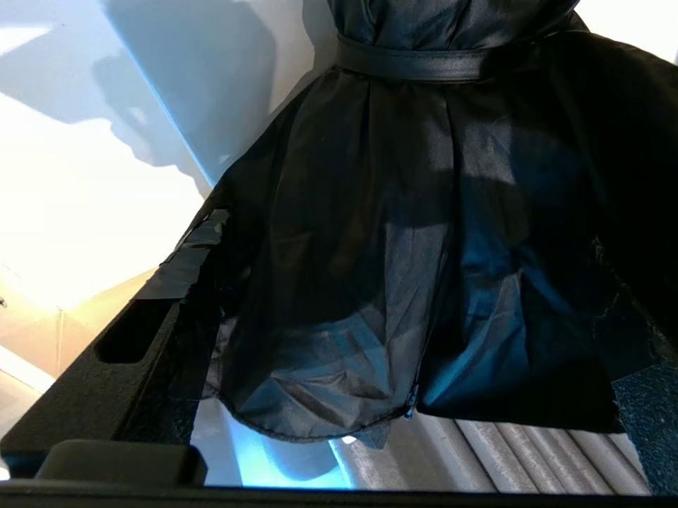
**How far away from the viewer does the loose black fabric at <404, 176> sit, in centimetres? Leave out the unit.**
11.6

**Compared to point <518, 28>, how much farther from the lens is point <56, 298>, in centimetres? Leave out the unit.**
21.0

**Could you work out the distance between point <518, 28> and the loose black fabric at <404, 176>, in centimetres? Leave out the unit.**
4.8

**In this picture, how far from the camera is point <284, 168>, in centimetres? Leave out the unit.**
12.8

